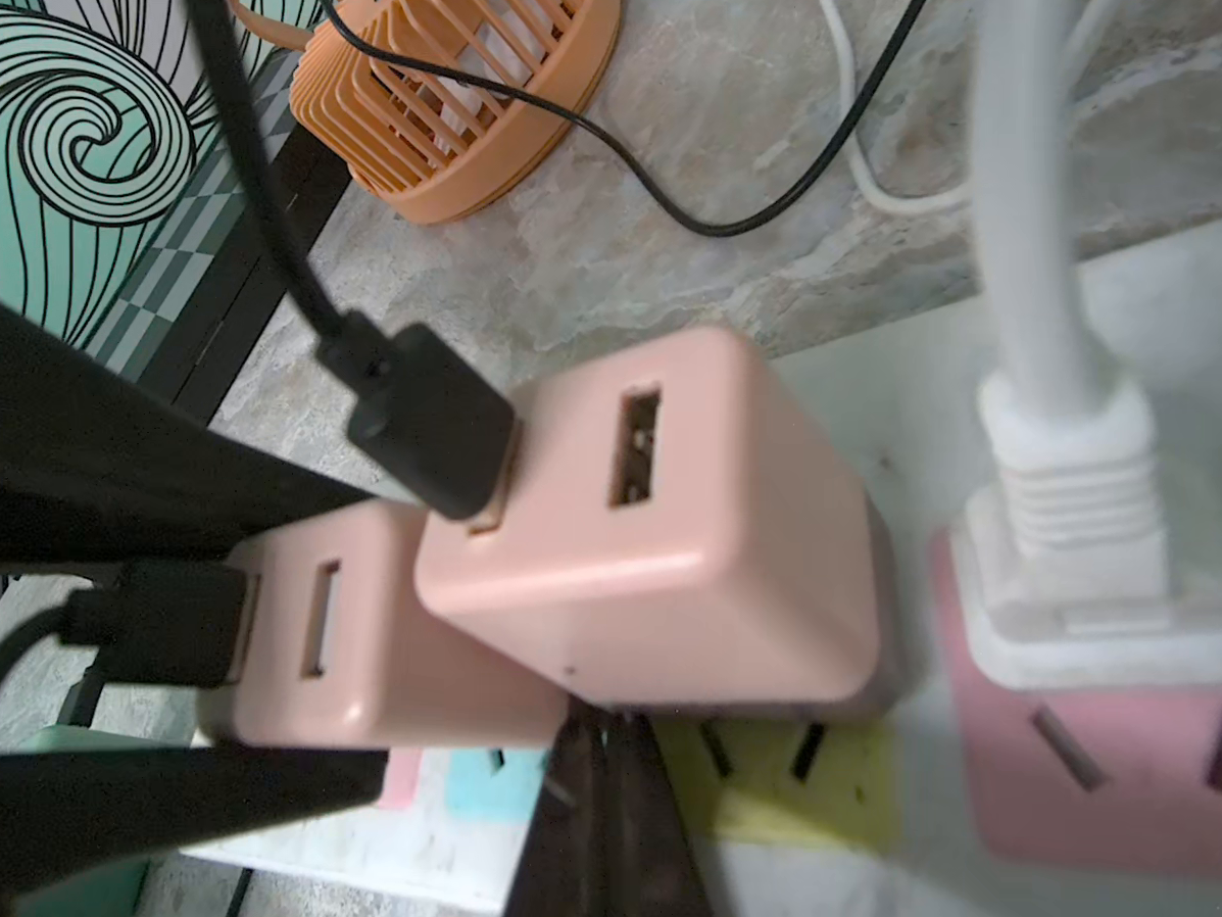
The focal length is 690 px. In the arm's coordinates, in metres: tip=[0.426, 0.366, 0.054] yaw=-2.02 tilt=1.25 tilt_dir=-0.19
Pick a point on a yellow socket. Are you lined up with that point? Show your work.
Yellow socket: pixel (792, 792)
Going straight down, the gripper lands at: (743, 805)
Gap right in the image ≈ 0.020 m
Gap up in the image ≈ -0.004 m
Image right, in the arm's axes = (cos(yaw), sin(yaw)) = (cos(-2.02), sin(-2.02)) = (-0.434, -0.901)
Image up, in the arm's axes = (-sin(yaw), cos(yaw)) = (0.901, -0.434)
Move = gap right × image right + gap up × image up = 0.020 × (-0.434, -0.901) + (-0.004) × (0.901, -0.434) = (-0.012, -0.016) m
New position = tip + move = (0.426, 0.366) + (-0.012, -0.016) = (0.414, 0.350) m
Distance to move = √((-0.012)² + (-0.016)²) = 0.02000 m
Lined up (within 0.02 m)? 0.02000 ≥ 0.02, so no
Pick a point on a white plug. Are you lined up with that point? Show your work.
White plug: pixel (1102, 596)
Going straight down, the gripper lands at: (743, 805)
Gap right in the image ≈ 0.064 m
Gap up in the image ≈ 0.006 m
Image right, in the arm's axes = (cos(yaw), sin(yaw)) = (cos(-2.02), sin(-2.02)) = (-0.434, -0.901)
Image up, in the arm's axes = (-sin(yaw), cos(yaw)) = (0.901, -0.434)
Move = gap right × image right + gap up × image up = 0.064 × (-0.434, -0.901) + 0.006 × (0.901, -0.434) = (-0.022, -0.060) m
New position = tip + move = (0.426, 0.366) + (-0.022, -0.060) = (0.404, 0.306) m
Distance to move = √((-0.022)² + (-0.060)²) = 0.064 m
Lined up (within 0.02 m)? 0.064 ≥ 0.02, so no
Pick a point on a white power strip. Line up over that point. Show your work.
White power strip: pixel (1185, 321)
Going straight down, the gripper lands at: (743, 805)
Gap right in the image ≈ 0.085 m
Gap up in the image ≈ 0.039 m
Image right, in the arm's axes = (cos(yaw), sin(yaw)) = (cos(-2.02), sin(-2.02)) = (-0.434, -0.901)
Image up, in the arm's axes = (-sin(yaw), cos(yaw)) = (0.901, -0.434)
Move = gap right × image right + gap up × image up = 0.085 × (-0.434, -0.901) + 0.039 × (0.901, -0.434) = (-0.002, -0.094) m
New position = tip + move = (0.426, 0.366) + (-0.002, -0.094) = (0.424, 0.272) m
Distance to move = √((-0.002)² + (-0.094)²) = 0.094 m
Lined up before the move (within 0.02 m)? 0.094 ≥ 0.02, so no
